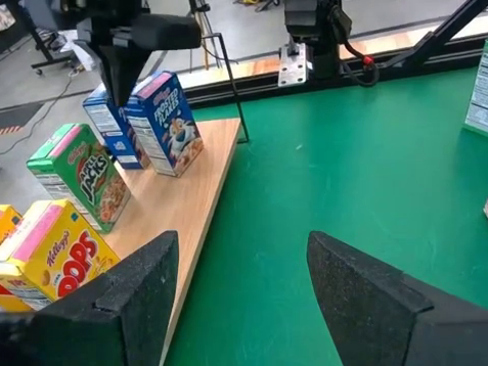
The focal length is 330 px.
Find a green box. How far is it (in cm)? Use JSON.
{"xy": [71, 164], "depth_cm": 36.6}
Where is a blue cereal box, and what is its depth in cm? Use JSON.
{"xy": [160, 112], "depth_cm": 41.5}
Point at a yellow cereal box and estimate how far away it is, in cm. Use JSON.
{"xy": [54, 255], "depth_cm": 26.6}
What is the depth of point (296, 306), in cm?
33.2
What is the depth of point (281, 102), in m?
0.603
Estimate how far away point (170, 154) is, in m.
0.446
